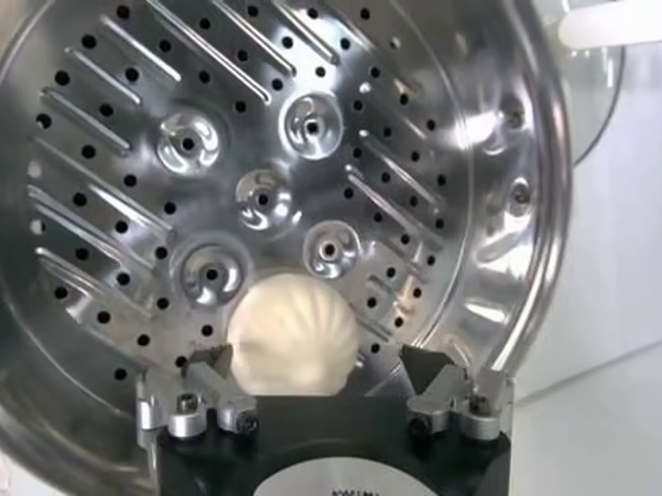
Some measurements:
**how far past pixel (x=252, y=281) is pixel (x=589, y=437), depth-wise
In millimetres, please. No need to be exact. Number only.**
211

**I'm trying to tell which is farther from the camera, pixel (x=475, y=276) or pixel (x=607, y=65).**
pixel (x=607, y=65)

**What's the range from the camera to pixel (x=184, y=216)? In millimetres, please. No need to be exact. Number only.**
241

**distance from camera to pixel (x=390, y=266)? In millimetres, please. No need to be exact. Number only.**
294

